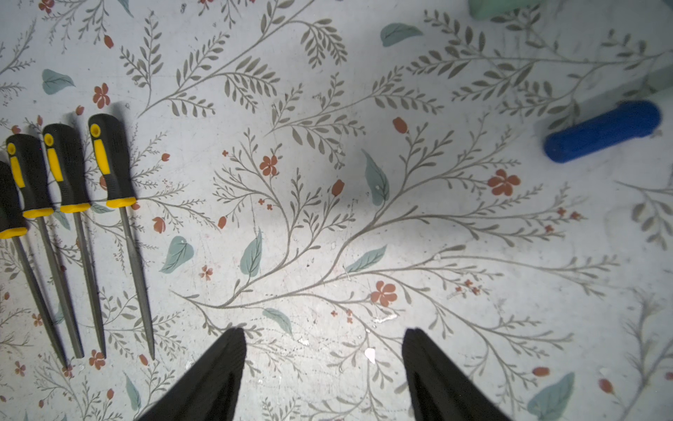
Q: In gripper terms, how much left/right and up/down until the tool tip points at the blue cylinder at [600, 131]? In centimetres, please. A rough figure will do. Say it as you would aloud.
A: thirteen centimetres right, seven centimetres up
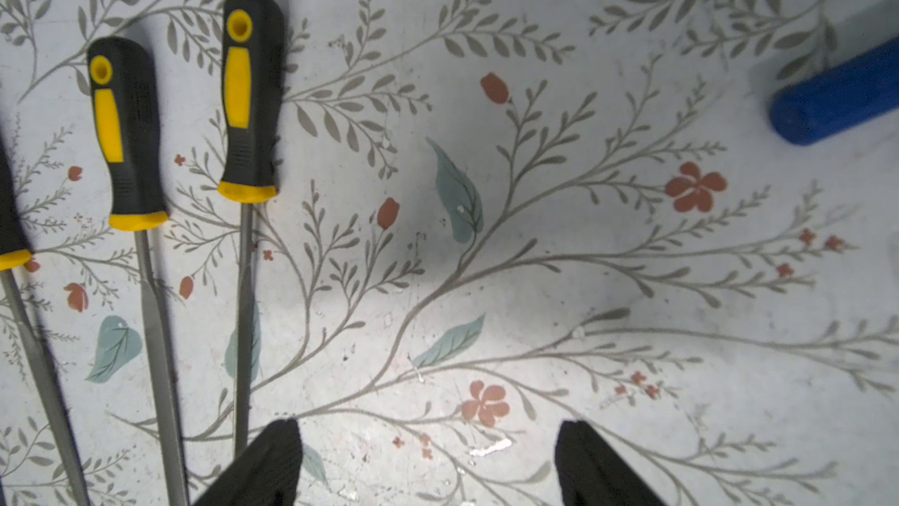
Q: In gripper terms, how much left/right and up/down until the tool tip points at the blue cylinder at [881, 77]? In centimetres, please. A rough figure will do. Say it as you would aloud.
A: eleven centimetres right, eight centimetres up
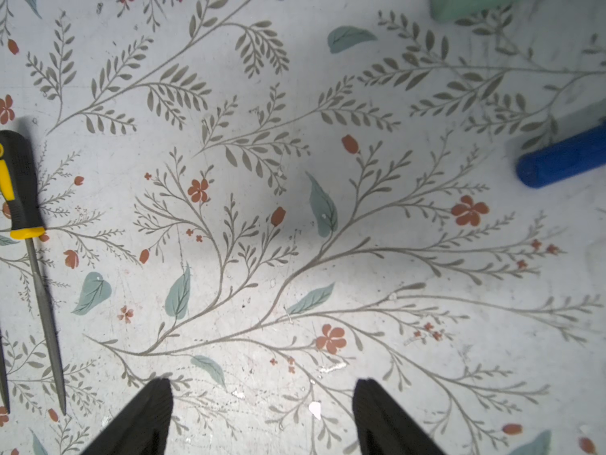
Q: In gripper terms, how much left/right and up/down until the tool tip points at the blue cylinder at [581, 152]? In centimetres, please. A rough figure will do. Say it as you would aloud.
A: thirteen centimetres right, seven centimetres up
